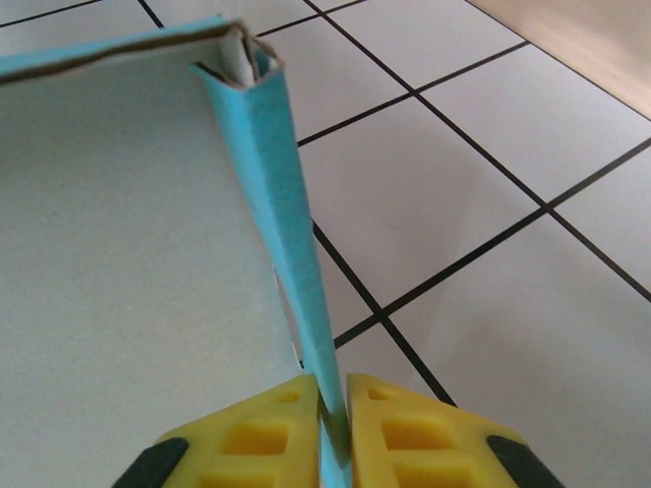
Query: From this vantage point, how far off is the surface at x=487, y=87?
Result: 237 mm
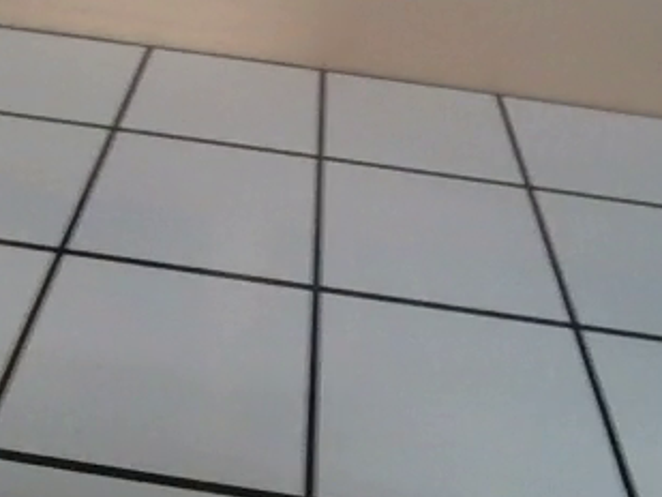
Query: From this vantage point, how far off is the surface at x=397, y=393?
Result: 291 mm
